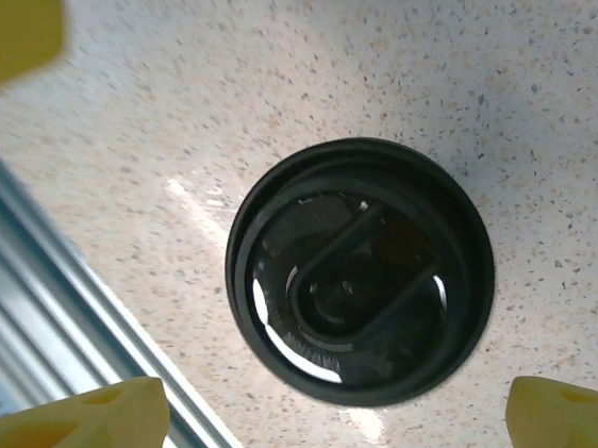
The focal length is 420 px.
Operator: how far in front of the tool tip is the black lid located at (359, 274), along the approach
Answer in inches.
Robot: 1.5
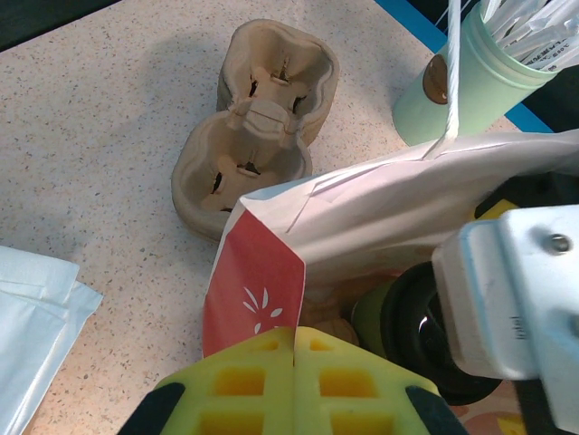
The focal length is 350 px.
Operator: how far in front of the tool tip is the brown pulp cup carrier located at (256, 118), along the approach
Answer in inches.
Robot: 9.1
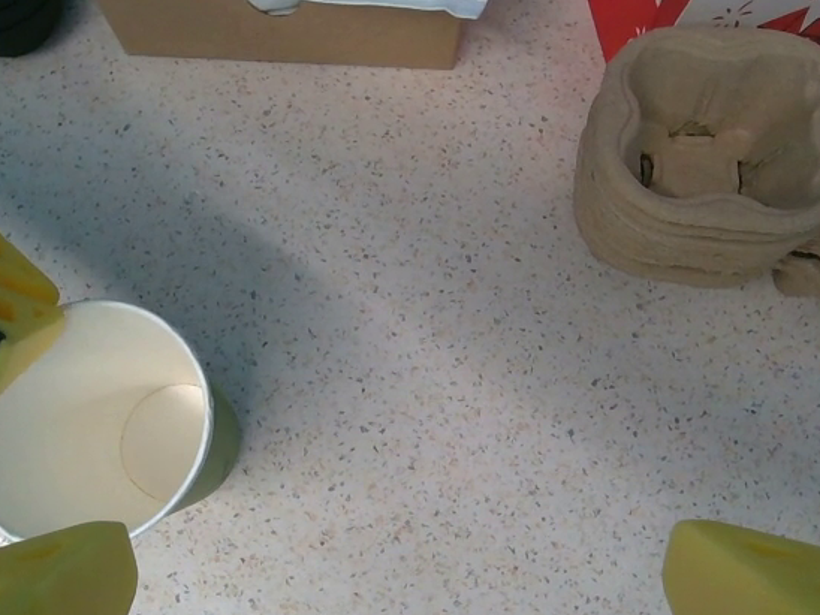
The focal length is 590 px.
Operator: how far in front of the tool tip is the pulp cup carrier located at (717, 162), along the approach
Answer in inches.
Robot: 9.2
